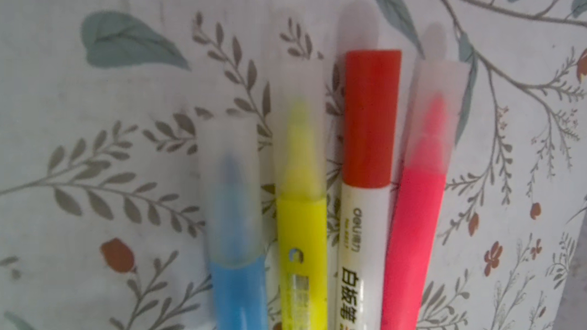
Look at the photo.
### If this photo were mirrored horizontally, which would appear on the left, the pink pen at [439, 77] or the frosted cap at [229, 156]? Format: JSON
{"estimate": "the pink pen"}

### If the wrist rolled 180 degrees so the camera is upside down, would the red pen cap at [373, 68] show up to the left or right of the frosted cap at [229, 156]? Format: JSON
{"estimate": "left"}

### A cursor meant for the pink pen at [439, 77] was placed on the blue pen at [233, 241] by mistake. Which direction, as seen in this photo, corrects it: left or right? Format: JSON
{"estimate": "right"}

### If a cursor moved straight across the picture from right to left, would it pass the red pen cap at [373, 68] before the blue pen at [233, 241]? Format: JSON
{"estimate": "yes"}

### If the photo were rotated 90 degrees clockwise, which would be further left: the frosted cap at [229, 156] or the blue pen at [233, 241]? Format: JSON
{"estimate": "the blue pen"}

